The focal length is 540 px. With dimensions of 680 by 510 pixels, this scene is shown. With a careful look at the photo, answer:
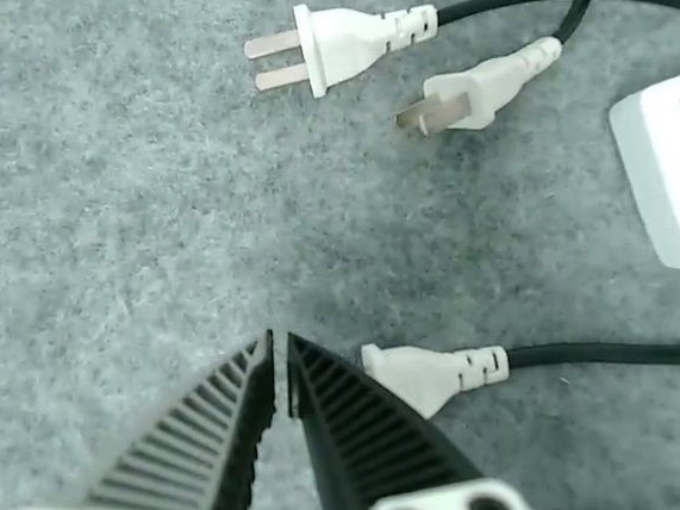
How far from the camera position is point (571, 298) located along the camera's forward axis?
0.492 ft

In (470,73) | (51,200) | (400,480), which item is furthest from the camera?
(51,200)

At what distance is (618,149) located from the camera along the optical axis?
0.155 meters

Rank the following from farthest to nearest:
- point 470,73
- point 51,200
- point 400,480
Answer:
point 51,200
point 470,73
point 400,480

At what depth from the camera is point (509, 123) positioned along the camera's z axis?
15.9 centimetres

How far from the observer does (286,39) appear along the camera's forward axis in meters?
0.148

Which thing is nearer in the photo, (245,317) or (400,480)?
(400,480)

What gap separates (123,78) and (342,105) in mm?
69

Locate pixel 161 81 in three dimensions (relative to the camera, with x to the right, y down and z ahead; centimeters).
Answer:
(-5.5, -5.4, 16.8)

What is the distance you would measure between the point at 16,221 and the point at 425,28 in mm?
133

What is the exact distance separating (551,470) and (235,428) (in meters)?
0.094

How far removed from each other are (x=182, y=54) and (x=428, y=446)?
0.453ft

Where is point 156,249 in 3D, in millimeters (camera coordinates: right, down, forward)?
(-54, -2, 160)

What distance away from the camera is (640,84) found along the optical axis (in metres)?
0.158

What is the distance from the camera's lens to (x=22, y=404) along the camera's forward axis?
0.509 ft

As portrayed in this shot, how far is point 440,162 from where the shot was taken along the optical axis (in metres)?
0.158

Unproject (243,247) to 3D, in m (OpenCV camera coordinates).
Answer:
(-0.028, -0.002, 0.158)

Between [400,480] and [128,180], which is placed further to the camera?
[128,180]

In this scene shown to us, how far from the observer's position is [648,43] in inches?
6.28

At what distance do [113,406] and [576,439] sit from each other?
0.129m

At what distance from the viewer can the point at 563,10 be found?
162mm

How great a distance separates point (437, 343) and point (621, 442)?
0.054 metres
